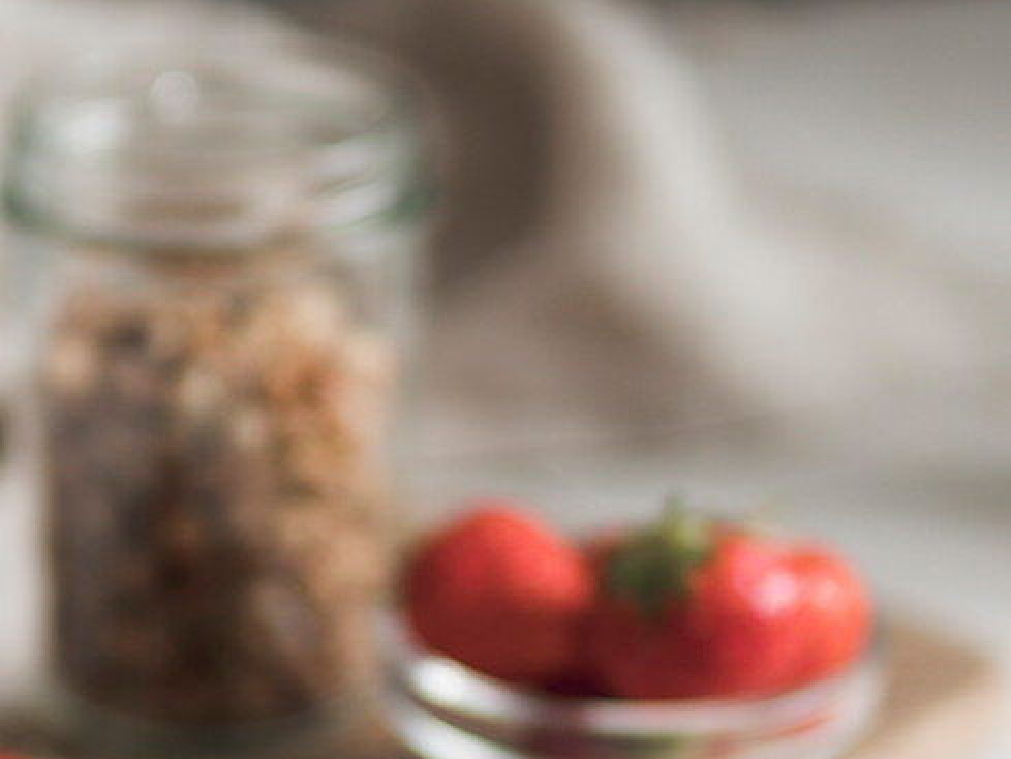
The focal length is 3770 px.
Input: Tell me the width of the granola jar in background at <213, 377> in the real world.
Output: Around 0.069 meters.
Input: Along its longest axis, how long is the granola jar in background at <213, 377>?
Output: Around 0.136 meters.
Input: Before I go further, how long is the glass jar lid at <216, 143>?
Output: Around 0.085 meters.
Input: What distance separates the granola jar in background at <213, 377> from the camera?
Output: Around 0.711 meters.
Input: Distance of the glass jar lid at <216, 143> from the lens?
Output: Around 0.781 meters.
